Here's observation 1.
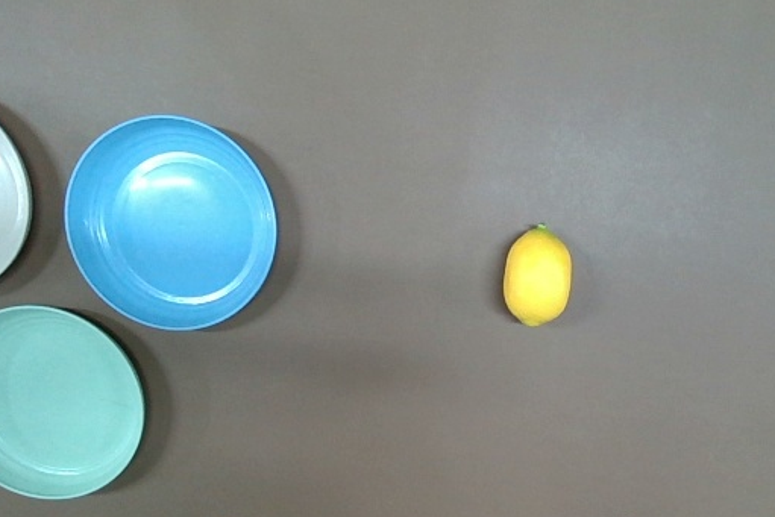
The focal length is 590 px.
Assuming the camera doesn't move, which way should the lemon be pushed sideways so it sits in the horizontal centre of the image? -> left
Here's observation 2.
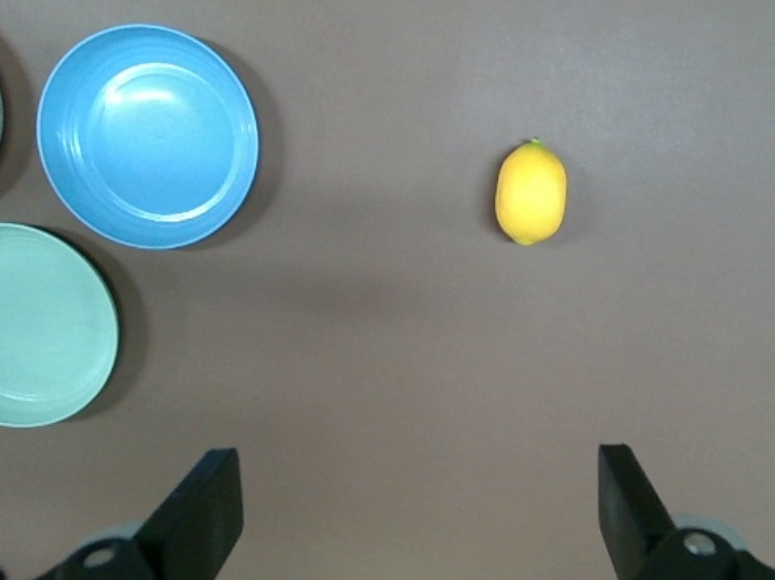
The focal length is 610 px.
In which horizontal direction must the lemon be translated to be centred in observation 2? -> left
